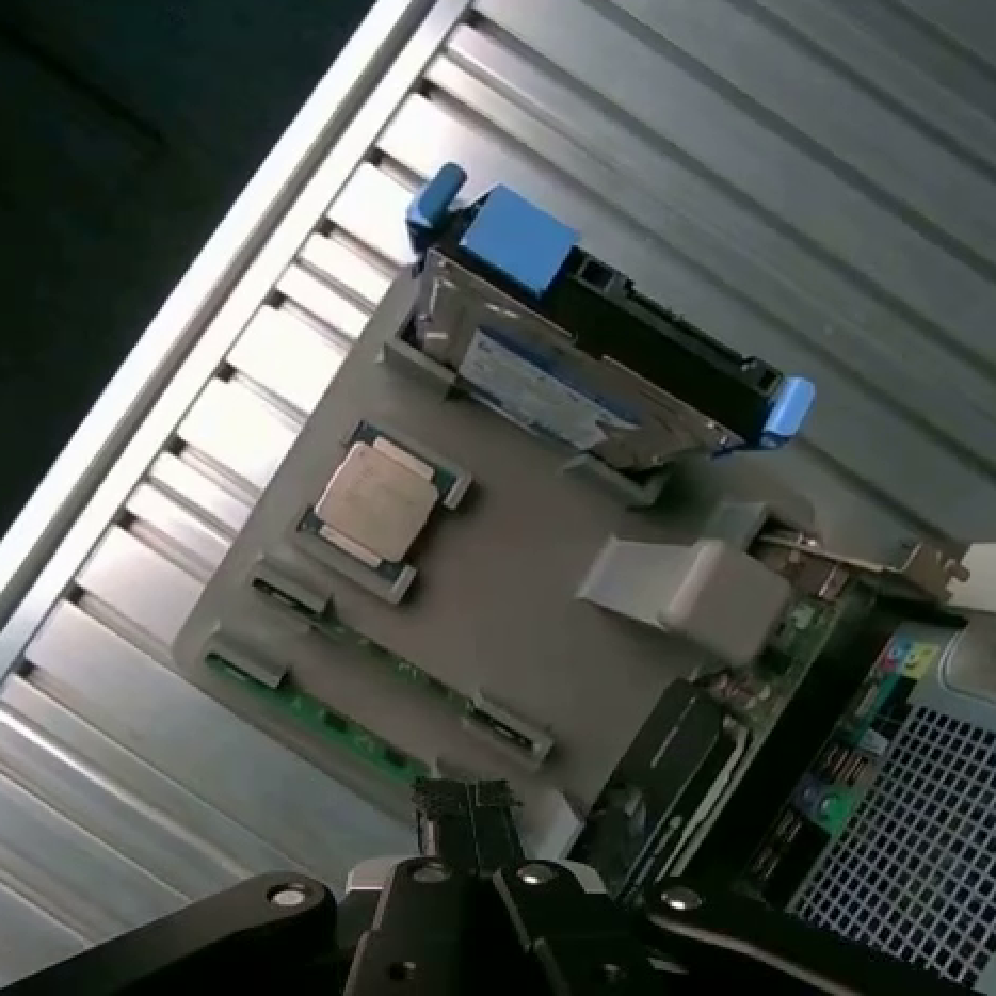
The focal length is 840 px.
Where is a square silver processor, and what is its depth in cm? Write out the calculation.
Pixel: (378, 500)
Edges: (354, 544), (405, 453)
Size in the image = √((405 - 354)² + (544 - 453)²) = 104 px
Actual size ≈ 4.4 cm
Depth = focal length · actual size / size in the image = 840 · 4.4 / 104 = 35.5 cm
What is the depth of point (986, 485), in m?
0.389
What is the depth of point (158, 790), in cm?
37.4
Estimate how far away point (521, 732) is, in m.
0.348
